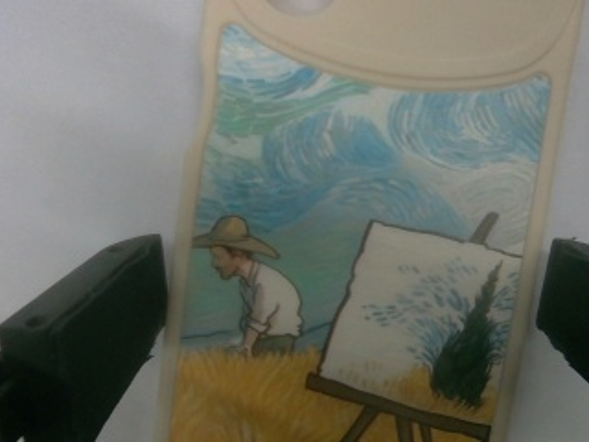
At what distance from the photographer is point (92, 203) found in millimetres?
101

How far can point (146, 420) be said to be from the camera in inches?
3.64

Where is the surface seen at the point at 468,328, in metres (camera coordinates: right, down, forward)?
(0.039, 0.024, 0.088)

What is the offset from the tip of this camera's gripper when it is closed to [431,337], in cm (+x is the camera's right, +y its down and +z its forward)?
(1.6, 1.8, -2.4)

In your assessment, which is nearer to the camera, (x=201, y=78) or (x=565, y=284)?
(x=565, y=284)

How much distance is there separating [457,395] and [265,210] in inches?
2.38

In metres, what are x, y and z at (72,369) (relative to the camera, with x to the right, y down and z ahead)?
(-0.032, 0.021, 0.059)

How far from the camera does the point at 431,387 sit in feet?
0.291

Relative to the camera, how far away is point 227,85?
3.37 inches

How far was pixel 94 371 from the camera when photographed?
63 mm

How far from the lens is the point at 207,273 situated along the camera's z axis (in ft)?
0.265

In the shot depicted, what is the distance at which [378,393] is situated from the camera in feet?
0.291

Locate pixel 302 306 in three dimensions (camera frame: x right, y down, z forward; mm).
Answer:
(2, 17, 79)

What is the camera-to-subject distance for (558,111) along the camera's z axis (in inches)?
3.60

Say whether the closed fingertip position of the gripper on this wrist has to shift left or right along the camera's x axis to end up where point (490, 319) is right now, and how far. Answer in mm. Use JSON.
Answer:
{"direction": "right", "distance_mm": 30}

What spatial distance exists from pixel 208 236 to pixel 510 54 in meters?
0.071

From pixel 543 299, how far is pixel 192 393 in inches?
3.08

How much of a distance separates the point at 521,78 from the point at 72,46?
0.103 m

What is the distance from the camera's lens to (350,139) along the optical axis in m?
0.078

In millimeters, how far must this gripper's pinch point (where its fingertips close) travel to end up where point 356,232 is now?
34

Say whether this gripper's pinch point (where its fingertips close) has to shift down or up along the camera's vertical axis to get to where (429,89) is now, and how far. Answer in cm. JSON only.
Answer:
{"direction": "up", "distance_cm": 3.5}

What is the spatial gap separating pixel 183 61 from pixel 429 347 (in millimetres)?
88

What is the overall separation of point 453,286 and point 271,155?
4.9 centimetres
